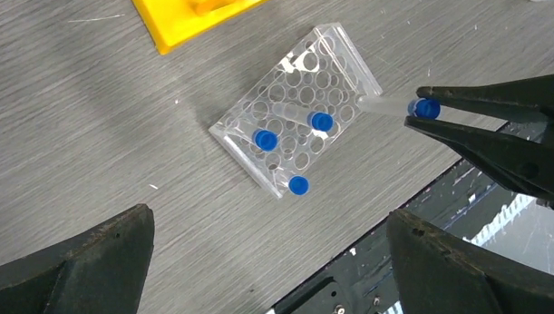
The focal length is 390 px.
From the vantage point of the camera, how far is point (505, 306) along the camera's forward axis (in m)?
0.072

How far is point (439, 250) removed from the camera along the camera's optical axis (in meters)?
0.101

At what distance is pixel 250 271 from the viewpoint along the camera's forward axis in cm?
36.6

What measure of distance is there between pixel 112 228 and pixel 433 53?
1.260ft

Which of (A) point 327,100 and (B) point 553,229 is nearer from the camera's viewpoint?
(A) point 327,100

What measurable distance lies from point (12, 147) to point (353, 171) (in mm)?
289

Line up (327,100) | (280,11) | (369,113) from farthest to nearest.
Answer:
(369,113)
(327,100)
(280,11)

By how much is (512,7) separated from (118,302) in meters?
0.502

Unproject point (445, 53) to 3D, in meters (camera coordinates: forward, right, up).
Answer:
(0.416, 0.178, 0.109)

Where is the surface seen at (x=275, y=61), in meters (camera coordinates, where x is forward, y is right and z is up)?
(0.335, -0.002, 0.081)

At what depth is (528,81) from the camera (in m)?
0.193

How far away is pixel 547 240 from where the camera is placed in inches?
22.29

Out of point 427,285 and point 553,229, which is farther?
point 553,229

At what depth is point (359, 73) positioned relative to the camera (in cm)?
33.4

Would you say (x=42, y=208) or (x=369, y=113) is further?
(x=369, y=113)

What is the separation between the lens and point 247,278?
36.6cm

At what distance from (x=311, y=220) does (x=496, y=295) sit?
31.1 cm

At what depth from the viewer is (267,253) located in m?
0.370

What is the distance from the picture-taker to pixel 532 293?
0.066 m

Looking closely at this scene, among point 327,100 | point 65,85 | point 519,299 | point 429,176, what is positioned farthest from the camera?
point 429,176

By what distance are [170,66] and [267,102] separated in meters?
0.085

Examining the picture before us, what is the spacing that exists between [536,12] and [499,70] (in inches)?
3.36

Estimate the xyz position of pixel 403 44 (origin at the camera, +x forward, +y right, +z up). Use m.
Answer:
(0.390, 0.126, 0.111)
